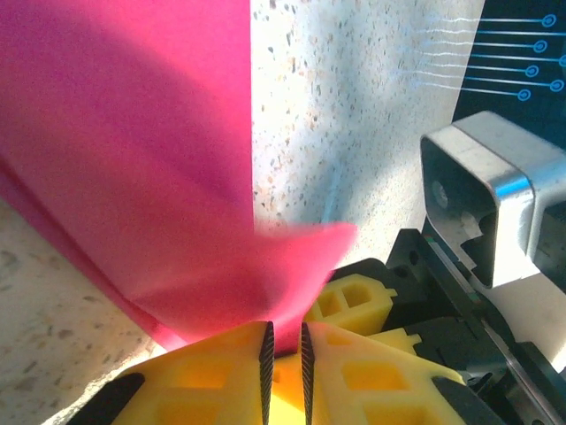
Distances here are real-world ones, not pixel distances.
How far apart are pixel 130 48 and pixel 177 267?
0.05m

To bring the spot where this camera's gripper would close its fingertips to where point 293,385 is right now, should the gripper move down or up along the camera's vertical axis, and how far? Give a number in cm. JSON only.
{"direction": "down", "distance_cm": 2.4}

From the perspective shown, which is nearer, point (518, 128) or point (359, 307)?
point (518, 128)

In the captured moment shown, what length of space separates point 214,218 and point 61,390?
51mm

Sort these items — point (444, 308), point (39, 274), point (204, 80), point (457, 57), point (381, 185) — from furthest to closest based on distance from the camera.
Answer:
point (457, 57) > point (381, 185) > point (444, 308) > point (204, 80) > point (39, 274)

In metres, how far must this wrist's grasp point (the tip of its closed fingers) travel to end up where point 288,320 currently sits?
0.02

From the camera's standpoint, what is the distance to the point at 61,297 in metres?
0.07

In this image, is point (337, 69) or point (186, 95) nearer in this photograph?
point (186, 95)

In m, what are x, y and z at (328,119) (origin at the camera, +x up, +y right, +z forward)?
(0.039, 0.019, 0.146)

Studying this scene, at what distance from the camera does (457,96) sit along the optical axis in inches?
20.81

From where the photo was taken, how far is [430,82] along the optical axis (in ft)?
1.04

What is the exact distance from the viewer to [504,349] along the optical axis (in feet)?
0.40

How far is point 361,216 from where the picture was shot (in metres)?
0.23

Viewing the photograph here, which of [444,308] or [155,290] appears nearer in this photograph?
[155,290]

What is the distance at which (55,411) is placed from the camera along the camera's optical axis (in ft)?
0.23

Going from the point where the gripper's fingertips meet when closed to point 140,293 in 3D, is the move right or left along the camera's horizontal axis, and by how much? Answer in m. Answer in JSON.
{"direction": "left", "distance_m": 0.035}

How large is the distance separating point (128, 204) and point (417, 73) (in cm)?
25.9

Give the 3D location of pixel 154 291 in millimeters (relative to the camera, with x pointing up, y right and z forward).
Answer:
(-20, -32, 84)

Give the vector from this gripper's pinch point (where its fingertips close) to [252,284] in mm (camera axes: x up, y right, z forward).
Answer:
(13, -10, 10)

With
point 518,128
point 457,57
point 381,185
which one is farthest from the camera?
point 457,57

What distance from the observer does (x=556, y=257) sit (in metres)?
0.09

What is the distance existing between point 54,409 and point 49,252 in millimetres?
35

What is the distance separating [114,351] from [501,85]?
671 mm

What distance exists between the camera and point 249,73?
0.09 metres

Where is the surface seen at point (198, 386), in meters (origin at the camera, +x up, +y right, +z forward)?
(-0.036, -0.018, 0.071)

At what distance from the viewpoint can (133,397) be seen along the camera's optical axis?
57 mm
